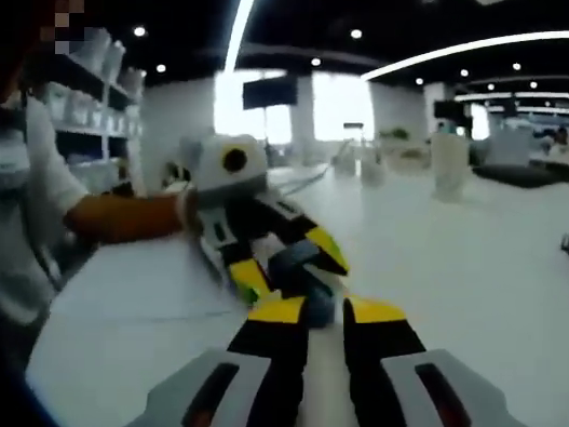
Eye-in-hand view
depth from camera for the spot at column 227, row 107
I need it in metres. 4.17
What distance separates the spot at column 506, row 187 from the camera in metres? 0.38
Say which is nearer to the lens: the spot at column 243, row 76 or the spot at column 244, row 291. spot at column 244, row 291
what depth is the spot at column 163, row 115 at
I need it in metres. 3.87
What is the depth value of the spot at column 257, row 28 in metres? 2.95
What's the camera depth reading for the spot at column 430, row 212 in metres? 0.31
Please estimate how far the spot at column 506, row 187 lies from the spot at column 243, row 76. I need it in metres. 4.84
